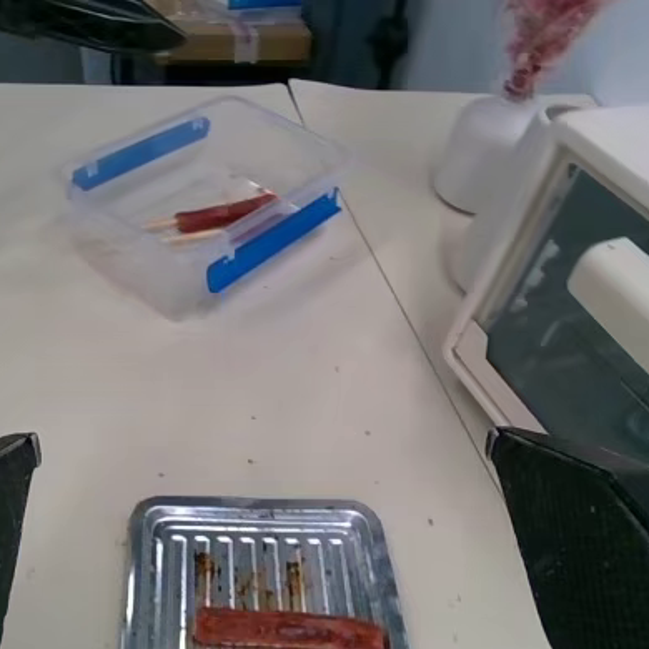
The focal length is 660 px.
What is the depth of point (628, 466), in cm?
7.7
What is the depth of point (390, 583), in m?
0.344
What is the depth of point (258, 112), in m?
0.601
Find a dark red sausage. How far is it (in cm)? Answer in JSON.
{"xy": [220, 624], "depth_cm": 31.6}
